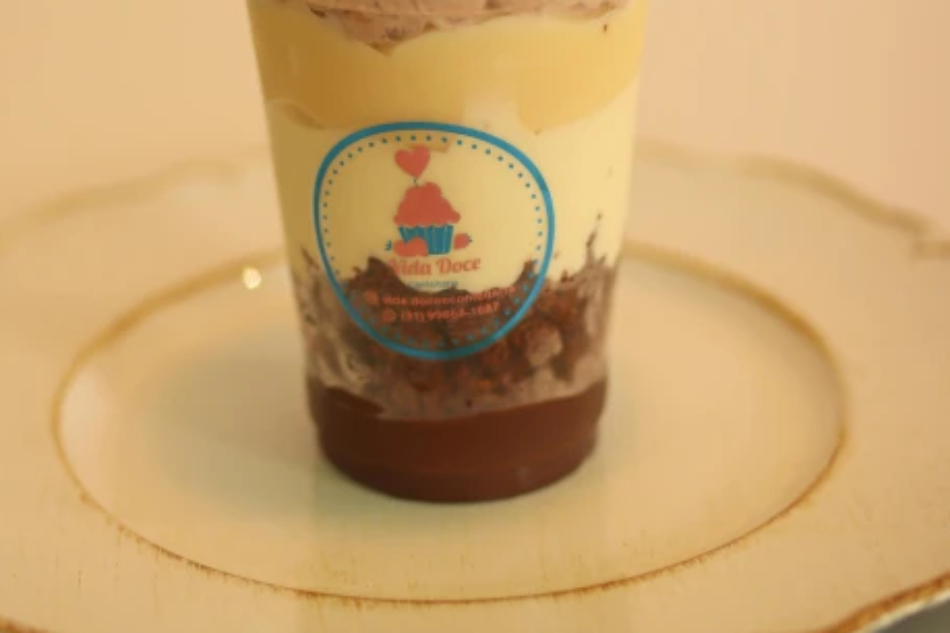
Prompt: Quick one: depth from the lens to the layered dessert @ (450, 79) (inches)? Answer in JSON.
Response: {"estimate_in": 17.4}

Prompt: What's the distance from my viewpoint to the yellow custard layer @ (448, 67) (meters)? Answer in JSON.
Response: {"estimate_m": 0.442}

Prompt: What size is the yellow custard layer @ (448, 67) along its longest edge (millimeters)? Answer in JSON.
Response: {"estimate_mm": 68}

